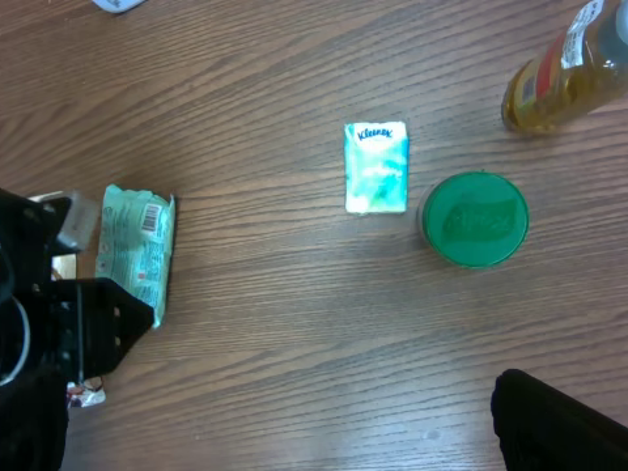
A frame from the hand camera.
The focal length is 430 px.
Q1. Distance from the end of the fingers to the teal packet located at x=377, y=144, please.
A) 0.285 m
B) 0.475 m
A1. A

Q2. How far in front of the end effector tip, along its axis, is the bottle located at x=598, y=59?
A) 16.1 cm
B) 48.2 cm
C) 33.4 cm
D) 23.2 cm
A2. A

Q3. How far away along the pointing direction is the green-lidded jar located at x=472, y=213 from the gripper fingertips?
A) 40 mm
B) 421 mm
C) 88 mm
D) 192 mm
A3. D

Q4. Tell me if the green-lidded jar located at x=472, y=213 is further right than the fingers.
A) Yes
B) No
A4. A

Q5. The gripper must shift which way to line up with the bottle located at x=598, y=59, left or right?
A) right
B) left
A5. A

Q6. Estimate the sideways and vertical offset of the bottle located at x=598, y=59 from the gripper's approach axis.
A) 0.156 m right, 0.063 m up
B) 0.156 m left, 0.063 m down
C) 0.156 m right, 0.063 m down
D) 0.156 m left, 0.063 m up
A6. A

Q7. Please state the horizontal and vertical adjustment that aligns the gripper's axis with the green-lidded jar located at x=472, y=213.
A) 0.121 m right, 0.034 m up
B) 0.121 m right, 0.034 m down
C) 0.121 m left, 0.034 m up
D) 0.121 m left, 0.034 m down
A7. B

